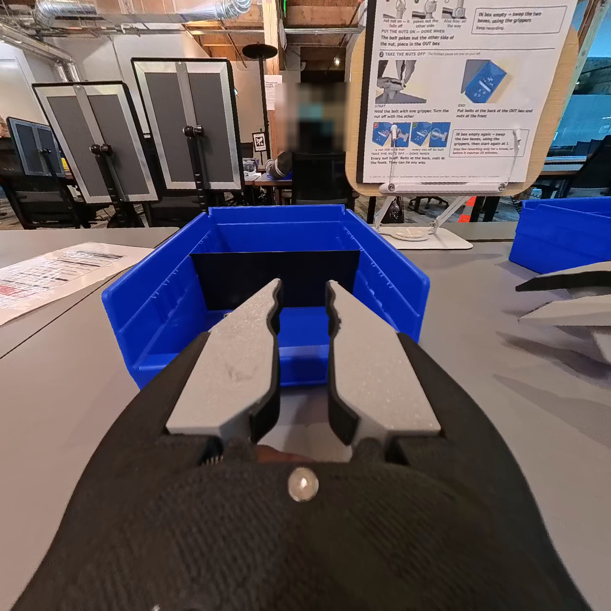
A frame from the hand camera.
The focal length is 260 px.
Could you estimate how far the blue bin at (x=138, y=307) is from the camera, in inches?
About 7.5 in.

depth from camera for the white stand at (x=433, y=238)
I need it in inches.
Depth: 22.8 in.

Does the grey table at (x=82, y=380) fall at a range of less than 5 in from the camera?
no

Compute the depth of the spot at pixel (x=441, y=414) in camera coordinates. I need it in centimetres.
The spot at pixel (x=441, y=414) sits about 6.7 cm away.

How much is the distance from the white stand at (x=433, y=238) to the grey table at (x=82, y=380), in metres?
The distance is about 0.641 m.

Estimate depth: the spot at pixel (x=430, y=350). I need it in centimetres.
Maybe 26.5 cm.

